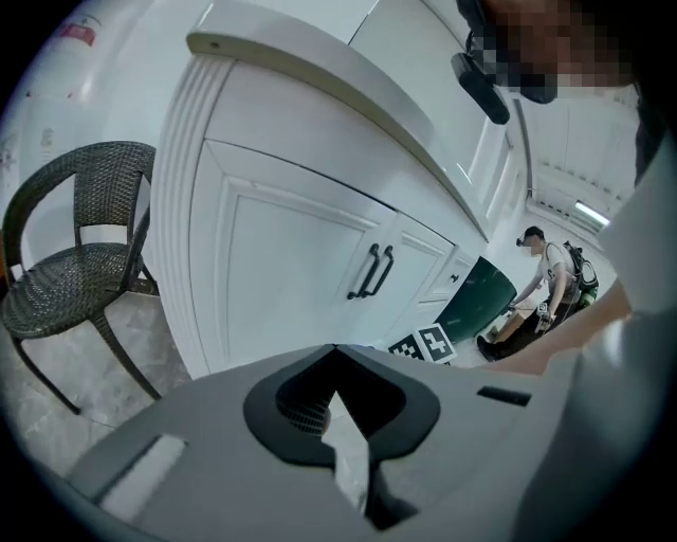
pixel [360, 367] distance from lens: 3 inches
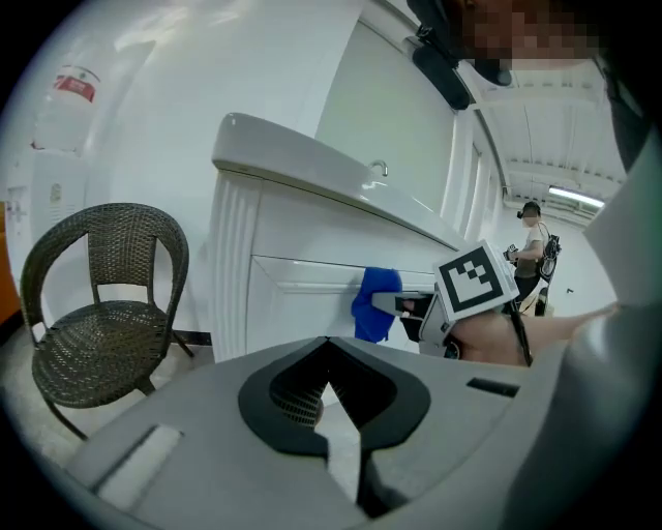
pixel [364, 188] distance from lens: 7 inches
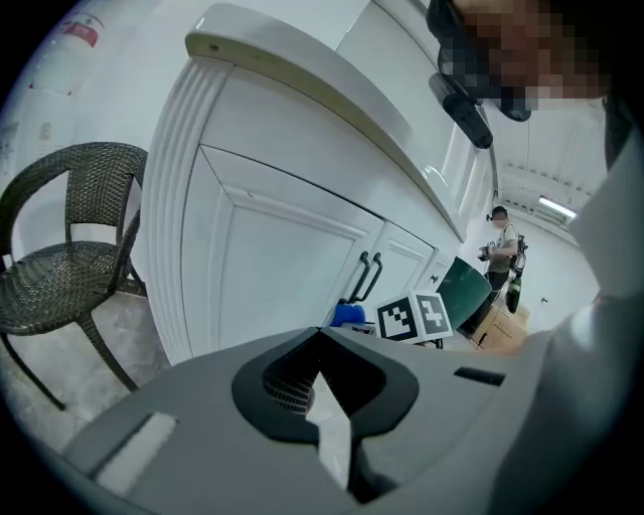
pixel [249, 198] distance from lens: 6 inches
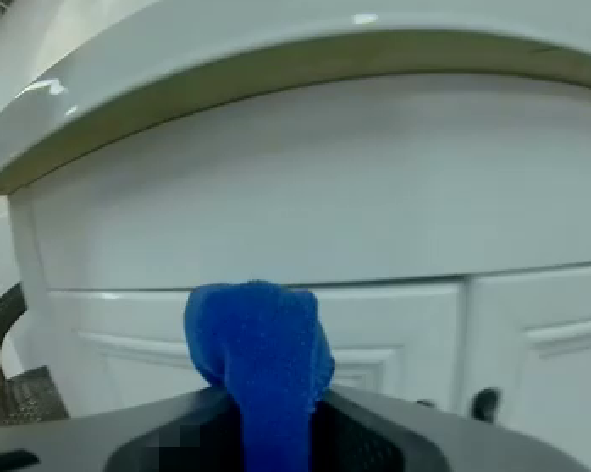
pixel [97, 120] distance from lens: 4 inches
